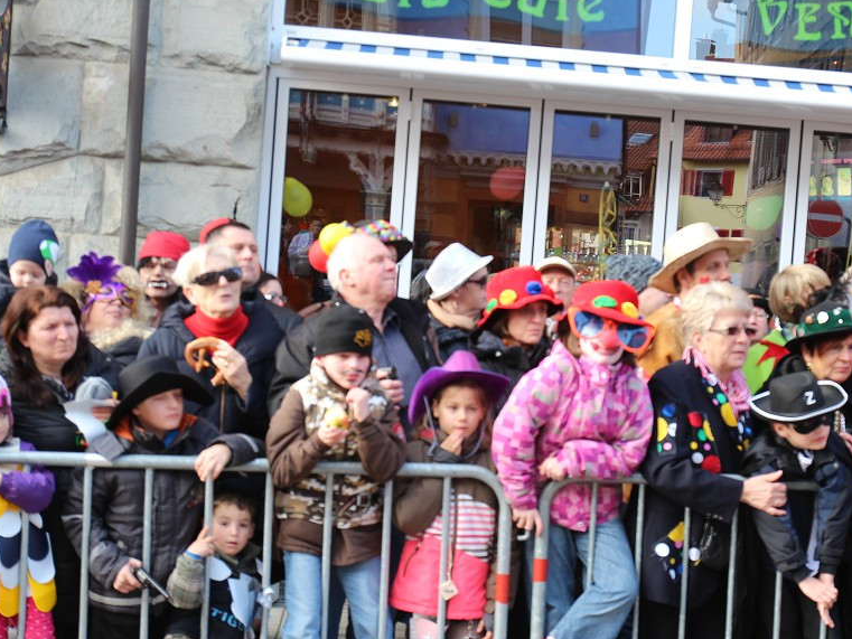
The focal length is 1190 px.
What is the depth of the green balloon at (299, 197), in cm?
773.0
